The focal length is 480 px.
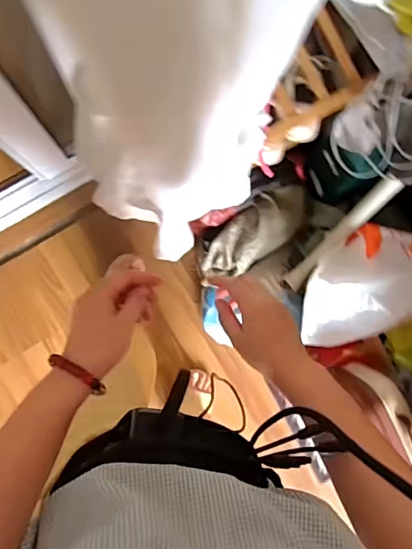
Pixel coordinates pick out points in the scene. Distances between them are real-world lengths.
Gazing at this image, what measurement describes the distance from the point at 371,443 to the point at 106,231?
3.862 feet

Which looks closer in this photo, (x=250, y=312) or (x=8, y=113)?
(x=250, y=312)

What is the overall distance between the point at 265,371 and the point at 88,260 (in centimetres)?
109.2

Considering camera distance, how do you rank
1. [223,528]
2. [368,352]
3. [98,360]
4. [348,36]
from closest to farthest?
1. [223,528]
2. [98,360]
3. [348,36]
4. [368,352]

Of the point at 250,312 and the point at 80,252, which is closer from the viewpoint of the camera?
the point at 250,312

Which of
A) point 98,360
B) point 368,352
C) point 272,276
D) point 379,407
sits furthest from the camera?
point 272,276

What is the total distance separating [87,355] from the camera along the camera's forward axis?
44.8 cm

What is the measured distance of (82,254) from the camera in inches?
58.39

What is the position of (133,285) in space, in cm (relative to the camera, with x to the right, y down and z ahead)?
(-7.2, 1.0, 48.5)

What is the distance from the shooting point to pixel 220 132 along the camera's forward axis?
0.79 meters

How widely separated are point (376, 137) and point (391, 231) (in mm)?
251

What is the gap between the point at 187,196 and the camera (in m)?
0.83

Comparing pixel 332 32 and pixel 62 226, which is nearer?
pixel 332 32

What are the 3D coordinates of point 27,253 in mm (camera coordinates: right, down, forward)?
(-513, -62, 1401)

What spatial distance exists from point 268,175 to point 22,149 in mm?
709

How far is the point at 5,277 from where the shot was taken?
1410 mm

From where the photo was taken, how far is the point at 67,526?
391mm

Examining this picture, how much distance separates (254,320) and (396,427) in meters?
0.58

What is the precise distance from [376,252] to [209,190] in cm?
42.1

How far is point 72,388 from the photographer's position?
430 millimetres

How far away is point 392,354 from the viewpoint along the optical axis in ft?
3.65

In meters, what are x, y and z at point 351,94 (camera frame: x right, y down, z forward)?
(0.259, -0.320, 0.830)

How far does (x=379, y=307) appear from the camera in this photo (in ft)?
3.25
